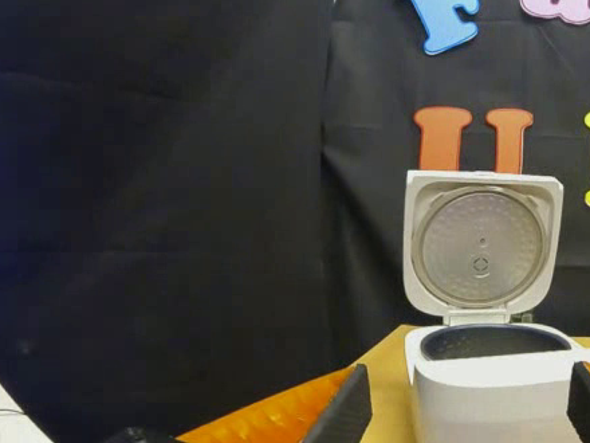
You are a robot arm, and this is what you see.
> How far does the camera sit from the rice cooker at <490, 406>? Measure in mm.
That's 315 mm.
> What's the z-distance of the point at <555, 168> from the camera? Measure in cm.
The camera is 92.4 cm from the point at <555, 168>.
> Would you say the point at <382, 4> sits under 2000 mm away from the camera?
yep
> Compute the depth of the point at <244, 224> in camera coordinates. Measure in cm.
100.7 cm.
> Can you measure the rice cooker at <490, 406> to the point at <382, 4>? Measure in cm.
It comes to 122.5 cm.
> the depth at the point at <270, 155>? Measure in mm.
It's 1045 mm away.
